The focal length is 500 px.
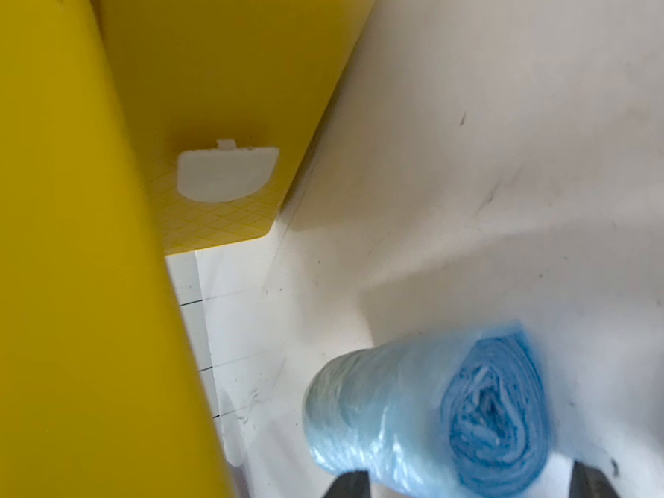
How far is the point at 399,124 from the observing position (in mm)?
160

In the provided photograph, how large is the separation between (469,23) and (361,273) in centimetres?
11.0

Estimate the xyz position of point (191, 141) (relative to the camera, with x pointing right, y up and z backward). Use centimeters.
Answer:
(-4.7, 3.6, -19.5)

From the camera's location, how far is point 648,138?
7.8 cm

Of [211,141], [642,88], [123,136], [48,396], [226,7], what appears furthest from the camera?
[211,141]

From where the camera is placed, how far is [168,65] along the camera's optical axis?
0.159m

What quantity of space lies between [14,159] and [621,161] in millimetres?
113

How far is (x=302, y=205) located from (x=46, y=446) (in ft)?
0.562

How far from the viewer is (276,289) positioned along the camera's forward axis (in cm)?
32.5

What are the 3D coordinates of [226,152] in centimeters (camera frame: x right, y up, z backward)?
(-3.7, 3.4, -20.4)

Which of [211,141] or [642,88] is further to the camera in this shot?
[211,141]

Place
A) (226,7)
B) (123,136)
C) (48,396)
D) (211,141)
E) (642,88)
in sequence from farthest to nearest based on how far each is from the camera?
(211,141)
(226,7)
(123,136)
(48,396)
(642,88)

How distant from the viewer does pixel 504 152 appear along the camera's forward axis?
0.115 meters

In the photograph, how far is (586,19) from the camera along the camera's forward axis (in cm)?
8.6

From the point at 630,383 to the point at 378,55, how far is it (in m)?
0.122

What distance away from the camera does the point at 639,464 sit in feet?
0.303

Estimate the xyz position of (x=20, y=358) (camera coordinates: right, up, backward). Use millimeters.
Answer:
(-49, -16, -101)

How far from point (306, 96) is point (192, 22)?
0.050m

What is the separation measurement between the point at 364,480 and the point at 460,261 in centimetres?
6.5

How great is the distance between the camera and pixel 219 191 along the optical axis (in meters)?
0.231

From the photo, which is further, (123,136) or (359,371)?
(359,371)

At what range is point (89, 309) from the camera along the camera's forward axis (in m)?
0.105
